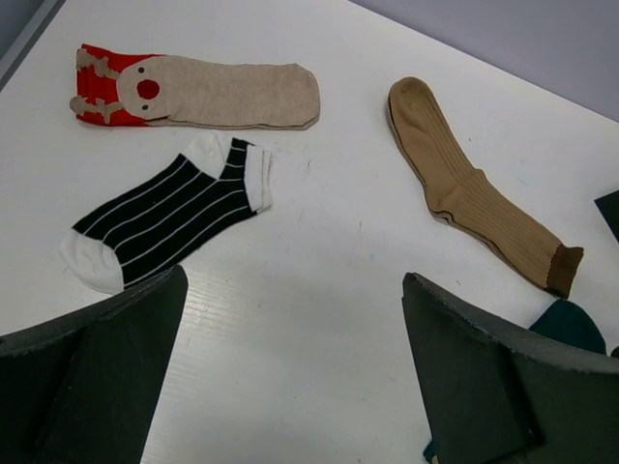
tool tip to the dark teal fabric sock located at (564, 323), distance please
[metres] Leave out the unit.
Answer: 0.416
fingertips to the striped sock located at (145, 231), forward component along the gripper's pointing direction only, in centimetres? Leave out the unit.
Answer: 13.3
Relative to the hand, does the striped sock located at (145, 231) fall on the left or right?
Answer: left
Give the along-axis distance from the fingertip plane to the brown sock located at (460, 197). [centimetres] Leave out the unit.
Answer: 23.3
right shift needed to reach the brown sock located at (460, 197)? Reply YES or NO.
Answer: YES.
